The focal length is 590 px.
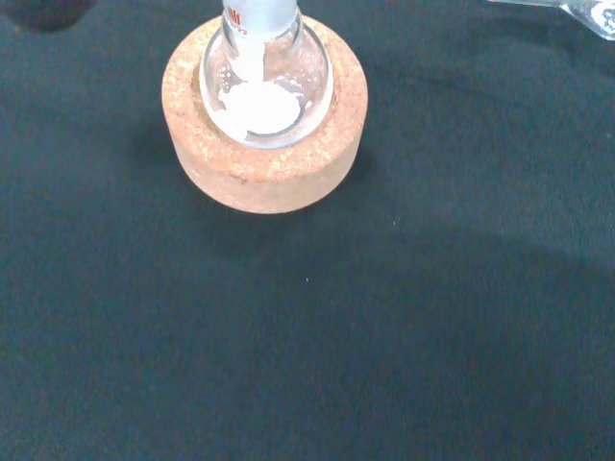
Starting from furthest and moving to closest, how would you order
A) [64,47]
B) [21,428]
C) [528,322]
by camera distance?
[64,47] > [528,322] > [21,428]

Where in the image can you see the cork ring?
[267, 169]

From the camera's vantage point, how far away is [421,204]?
0.805 ft

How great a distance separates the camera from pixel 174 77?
0.222 meters

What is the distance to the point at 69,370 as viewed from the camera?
210 millimetres

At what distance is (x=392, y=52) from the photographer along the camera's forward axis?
0.274 meters

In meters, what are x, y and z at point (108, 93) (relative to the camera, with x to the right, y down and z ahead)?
(-0.087, -0.059, 0.254)

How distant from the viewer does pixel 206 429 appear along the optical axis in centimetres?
20.5

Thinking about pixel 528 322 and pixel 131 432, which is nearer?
pixel 131 432

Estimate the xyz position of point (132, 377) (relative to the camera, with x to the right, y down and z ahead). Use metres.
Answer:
(-0.063, 0.052, 0.210)

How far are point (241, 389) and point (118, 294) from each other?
0.192 feet

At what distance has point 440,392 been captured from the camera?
21.6 cm

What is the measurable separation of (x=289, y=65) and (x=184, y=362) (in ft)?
0.369

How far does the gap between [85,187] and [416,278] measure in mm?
137

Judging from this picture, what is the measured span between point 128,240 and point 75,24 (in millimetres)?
109

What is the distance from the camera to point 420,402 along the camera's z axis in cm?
21.4

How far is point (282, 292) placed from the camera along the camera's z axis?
0.226 metres

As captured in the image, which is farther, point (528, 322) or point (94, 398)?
point (528, 322)
